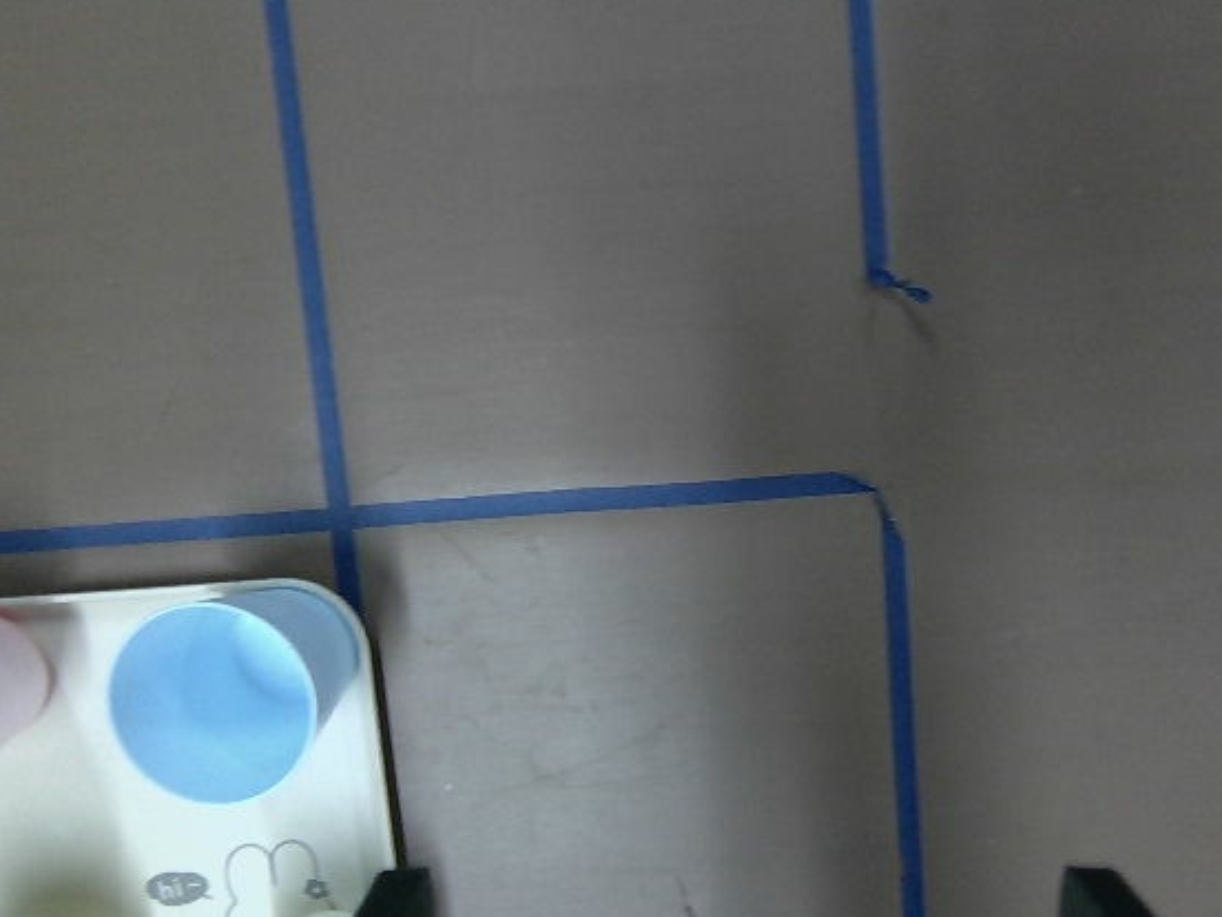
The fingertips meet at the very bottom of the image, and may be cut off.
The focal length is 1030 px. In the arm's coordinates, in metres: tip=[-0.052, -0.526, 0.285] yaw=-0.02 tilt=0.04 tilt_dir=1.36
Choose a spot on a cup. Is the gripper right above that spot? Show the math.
Cup: at (224, 687)
Where the gripper would land: (705, 600)
Error right in the image ≈ -0.207 m
Error up in the image ≈ -0.030 m
Image right, in the arm's axes = (cos(yaw), sin(yaw)) = (cos(-0.02), sin(-0.02)) = (1.000, -0.020)
Image up, in the arm's axes = (-sin(yaw), cos(yaw)) = (0.020, 1.000)
Move = error right · image right + error up · image up = -0.207 · (1.000, -0.020) + (-0.030) · (0.020, 1.000) = (-0.208, -0.026) m
New position = tip + move = (-0.052, -0.526) + (-0.208, -0.026) = (-0.260, -0.552) m
Length of the move = √((-0.208)² + (-0.026)²) = 0.210 m
Lined up (within 0.02 m)? 0.210 ≥ 0.02, so no
